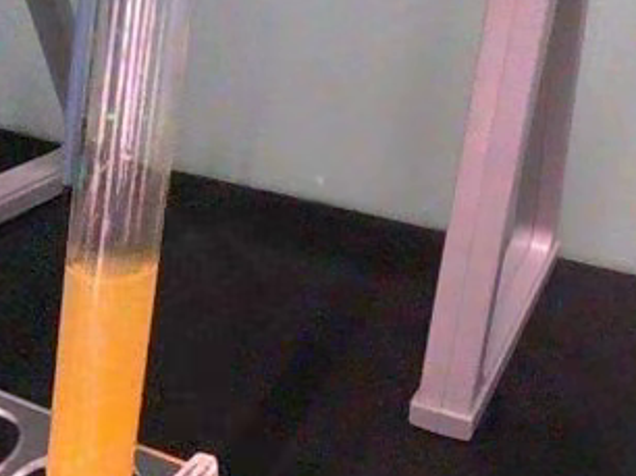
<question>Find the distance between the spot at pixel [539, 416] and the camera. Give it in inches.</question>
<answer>12 inches, roughly.</answer>
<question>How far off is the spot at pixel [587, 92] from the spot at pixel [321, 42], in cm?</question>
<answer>Close to 15 centimeters.</answer>
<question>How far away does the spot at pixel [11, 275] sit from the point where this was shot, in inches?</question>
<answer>The camera is 16 inches from the spot at pixel [11, 275].</answer>
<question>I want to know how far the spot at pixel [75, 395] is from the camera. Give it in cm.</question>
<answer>Its depth is about 17 centimeters.</answer>
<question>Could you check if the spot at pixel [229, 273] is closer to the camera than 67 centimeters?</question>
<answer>Yes.</answer>
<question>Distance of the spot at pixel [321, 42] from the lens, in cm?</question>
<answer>Around 46 centimeters.</answer>
